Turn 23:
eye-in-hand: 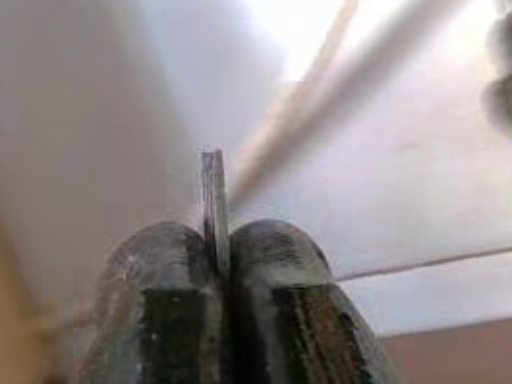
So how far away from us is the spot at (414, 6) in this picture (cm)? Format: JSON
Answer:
{"estimate_cm": 35.2}
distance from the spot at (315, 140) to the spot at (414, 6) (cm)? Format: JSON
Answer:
{"estimate_cm": 7.6}
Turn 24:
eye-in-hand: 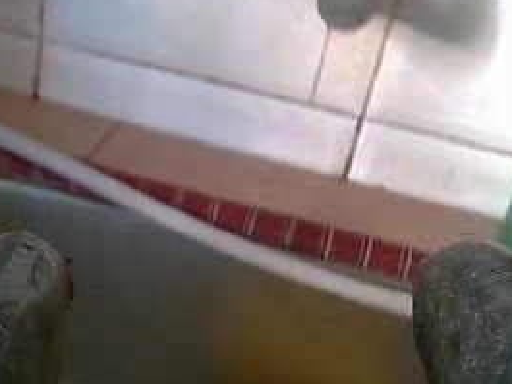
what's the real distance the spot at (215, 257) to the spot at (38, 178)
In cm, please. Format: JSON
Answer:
{"estimate_cm": 10.0}
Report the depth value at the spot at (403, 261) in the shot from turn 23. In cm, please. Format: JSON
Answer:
{"estimate_cm": 40.1}
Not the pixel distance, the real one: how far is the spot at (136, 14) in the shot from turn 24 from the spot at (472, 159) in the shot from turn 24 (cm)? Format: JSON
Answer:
{"estimate_cm": 20.6}
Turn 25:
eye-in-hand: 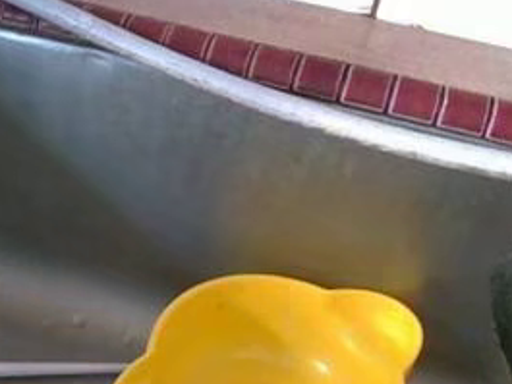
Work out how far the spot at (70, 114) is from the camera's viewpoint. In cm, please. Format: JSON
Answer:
{"estimate_cm": 33.5}
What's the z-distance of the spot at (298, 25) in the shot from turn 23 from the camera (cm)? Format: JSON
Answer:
{"estimate_cm": 36.3}
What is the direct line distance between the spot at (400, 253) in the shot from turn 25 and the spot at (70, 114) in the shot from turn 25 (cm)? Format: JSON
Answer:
{"estimate_cm": 15.6}
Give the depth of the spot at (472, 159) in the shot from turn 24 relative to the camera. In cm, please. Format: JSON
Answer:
{"estimate_cm": 44.6}
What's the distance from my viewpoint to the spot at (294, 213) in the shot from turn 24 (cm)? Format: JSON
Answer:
{"estimate_cm": 40.5}
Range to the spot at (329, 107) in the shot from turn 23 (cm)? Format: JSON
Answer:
{"estimate_cm": 37.4}
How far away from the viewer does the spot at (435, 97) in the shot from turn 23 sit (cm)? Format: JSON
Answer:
{"estimate_cm": 36.7}
